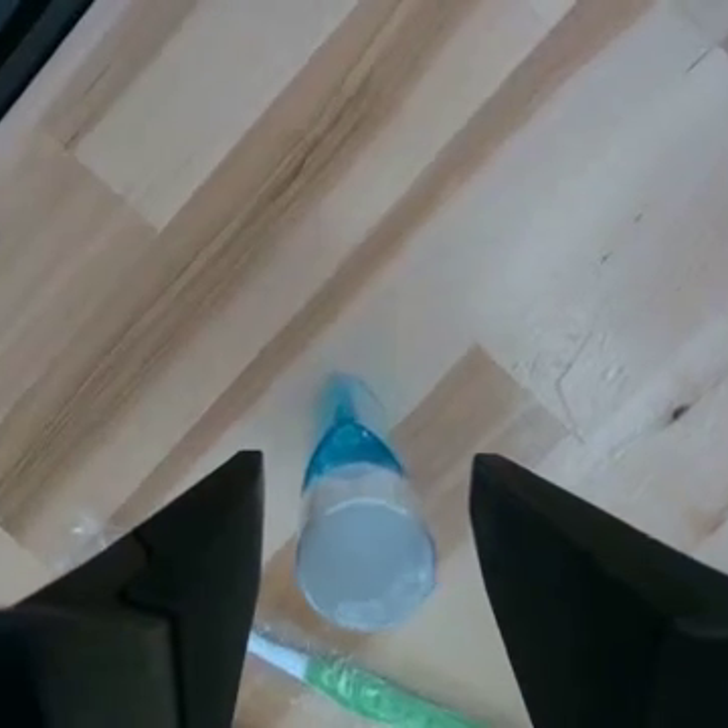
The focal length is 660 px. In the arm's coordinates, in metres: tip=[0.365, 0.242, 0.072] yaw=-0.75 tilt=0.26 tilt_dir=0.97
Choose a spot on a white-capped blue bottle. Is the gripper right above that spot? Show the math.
White-capped blue bottle: at (367, 549)
Where the gripper would land: (369, 478)
Error right in the image ≈ 0.000 m
Error up in the image ≈ -0.008 m
Image right, in the arm's axes = (cos(yaw), sin(yaw)) = (cos(-0.75), sin(-0.75)) = (0.732, -0.682)
Image up, in the arm's axes = (-sin(yaw), cos(yaw)) = (0.682, 0.732)
Move = error right × image right + error up × image up = 0.000 × (0.732, -0.682) + (-0.008) × (0.682, 0.732) = (-0.005, -0.006) m
New position = tip + move = (0.365, 0.242) + (-0.005, -0.006) = (0.360, 0.236) m
Length of the move = √((-0.005)² + (-0.006)²) = 0.008 m
Lined up (within 0.02 m)? 0.008 < 0.02, so yes
